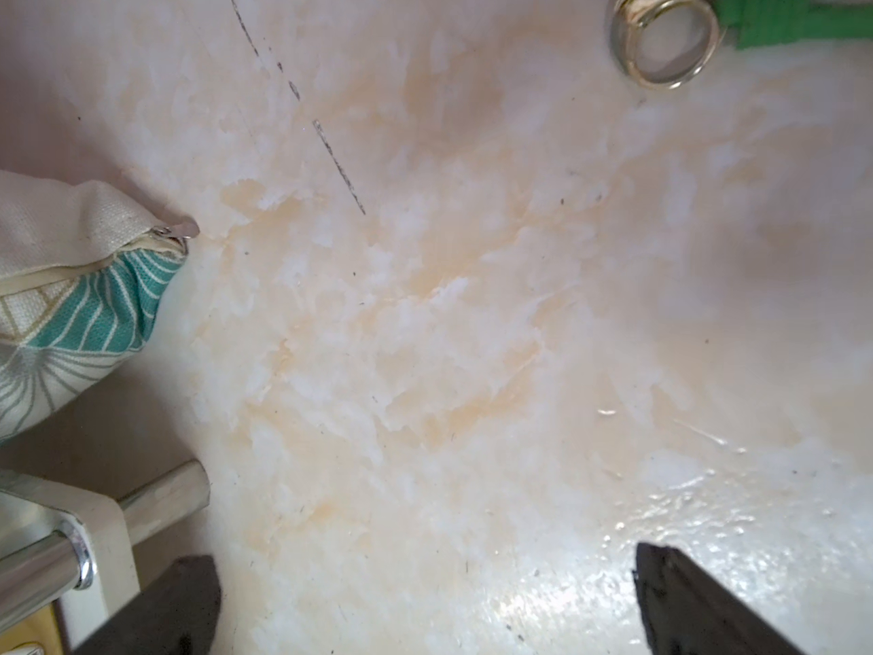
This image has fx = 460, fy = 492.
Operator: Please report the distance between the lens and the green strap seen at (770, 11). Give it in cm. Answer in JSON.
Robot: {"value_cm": 11.3}
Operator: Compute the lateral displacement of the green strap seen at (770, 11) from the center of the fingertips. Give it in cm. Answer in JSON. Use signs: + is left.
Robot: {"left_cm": -8.5}
